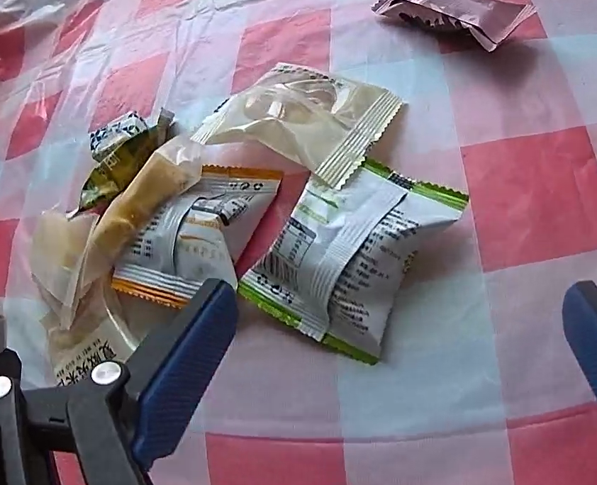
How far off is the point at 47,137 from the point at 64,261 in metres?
0.155

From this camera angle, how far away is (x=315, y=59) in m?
0.214

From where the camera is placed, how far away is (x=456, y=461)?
129 mm

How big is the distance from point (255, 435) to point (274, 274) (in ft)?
0.210

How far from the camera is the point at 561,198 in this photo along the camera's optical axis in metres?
0.145

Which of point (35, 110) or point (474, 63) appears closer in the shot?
point (474, 63)

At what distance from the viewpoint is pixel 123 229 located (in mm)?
174

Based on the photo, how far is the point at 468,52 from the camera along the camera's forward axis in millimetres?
183

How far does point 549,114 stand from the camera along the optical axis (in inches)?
6.20

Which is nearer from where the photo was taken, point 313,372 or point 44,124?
point 313,372

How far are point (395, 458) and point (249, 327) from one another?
0.074 m

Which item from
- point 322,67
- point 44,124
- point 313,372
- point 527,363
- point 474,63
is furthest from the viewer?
point 44,124

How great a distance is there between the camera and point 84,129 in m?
0.266

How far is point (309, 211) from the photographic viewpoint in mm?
149

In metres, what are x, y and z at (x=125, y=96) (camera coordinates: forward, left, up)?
(0.263, 0.119, 0.089)

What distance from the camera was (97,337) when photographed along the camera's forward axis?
181 millimetres

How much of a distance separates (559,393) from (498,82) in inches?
5.34

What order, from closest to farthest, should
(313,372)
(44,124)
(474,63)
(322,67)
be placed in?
(313,372) < (474,63) < (322,67) < (44,124)

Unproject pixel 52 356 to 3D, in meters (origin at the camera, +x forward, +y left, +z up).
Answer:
(0.194, 0.128, -0.062)

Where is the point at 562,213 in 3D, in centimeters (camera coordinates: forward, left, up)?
(14.3, -9.9, 0.8)

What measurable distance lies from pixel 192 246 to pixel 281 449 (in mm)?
83

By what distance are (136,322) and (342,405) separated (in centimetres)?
10.0

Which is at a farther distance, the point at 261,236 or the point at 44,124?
the point at 44,124
